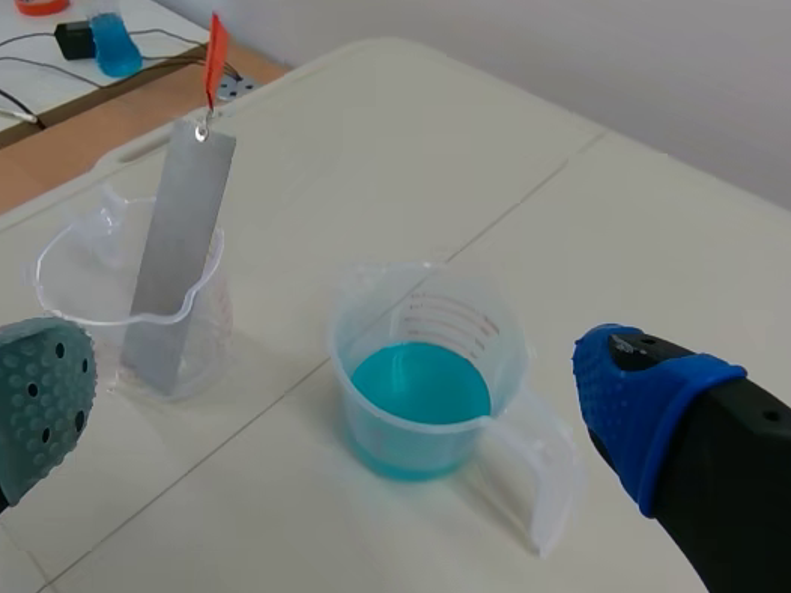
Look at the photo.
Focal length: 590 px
**Question:** To pick up the blue solution at <118, 54>, how wide is it across in millimetres? Just the number.
**Answer:** 57

